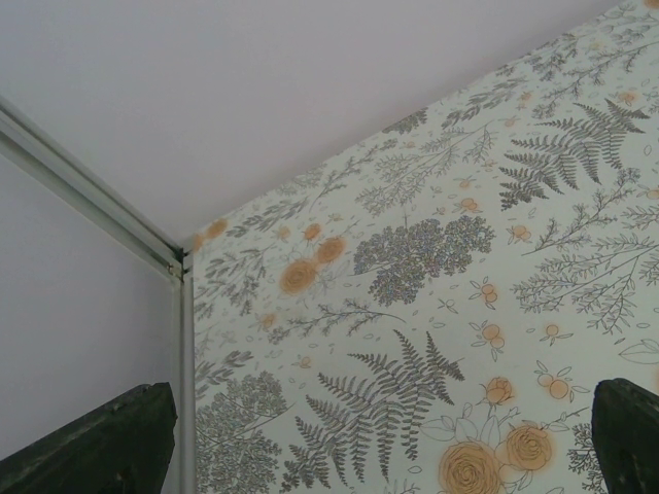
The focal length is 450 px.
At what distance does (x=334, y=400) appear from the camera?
349 mm

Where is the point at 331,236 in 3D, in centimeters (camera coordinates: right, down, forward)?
(0.3, -1.1, 46.0)

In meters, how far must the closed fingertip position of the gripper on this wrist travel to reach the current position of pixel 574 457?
0.228

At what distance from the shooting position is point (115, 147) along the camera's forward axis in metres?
0.496

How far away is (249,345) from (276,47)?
0.295 m

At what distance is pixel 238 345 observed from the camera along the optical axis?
1.404ft

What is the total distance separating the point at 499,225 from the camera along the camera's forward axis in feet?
1.225

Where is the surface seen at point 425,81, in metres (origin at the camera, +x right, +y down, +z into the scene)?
(0.112, -0.192, 0.508)

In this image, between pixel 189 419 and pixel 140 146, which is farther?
pixel 140 146

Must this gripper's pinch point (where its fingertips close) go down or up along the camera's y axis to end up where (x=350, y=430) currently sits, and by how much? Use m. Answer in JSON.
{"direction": "down", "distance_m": 0.101}

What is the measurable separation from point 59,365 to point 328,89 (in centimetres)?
36.6

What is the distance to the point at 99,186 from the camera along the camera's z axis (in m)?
0.515

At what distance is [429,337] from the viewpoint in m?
0.343

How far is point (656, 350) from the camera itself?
0.264m

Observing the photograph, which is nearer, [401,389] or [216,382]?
[401,389]

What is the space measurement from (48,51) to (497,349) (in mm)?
462

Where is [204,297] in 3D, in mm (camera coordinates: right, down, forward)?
(-132, 54, 491)

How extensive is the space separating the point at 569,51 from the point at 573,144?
14.6cm

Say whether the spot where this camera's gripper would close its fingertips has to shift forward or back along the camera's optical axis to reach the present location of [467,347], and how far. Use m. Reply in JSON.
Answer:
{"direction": "forward", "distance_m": 0.229}

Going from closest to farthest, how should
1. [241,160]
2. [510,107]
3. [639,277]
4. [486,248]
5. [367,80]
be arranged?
[639,277] → [486,248] → [510,107] → [367,80] → [241,160]

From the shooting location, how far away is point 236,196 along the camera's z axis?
0.565 meters

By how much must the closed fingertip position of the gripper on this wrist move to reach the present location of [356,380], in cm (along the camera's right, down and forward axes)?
(1.1, 7.0, 25.5)

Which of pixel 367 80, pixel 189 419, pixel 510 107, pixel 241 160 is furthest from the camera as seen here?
pixel 241 160

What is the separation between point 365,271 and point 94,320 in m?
0.262

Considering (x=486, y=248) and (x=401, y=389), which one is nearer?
(x=401, y=389)

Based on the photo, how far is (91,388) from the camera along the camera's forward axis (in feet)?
1.315

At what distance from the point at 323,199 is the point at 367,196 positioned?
0.176 ft
